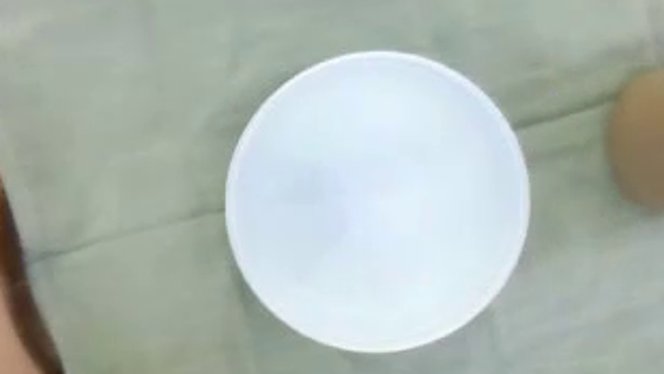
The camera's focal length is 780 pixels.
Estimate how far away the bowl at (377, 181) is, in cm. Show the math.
True size ~ 12.2 cm
Edges: (226, 202), (527, 202)
Size in pixels = 527 - 226 = 301 px
Distance = focal length * true size / size in pixels = 780 * 12.2 / 301 = 31.6 cm
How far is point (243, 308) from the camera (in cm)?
32.8
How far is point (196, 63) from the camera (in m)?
0.31
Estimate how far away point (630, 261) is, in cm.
36.5
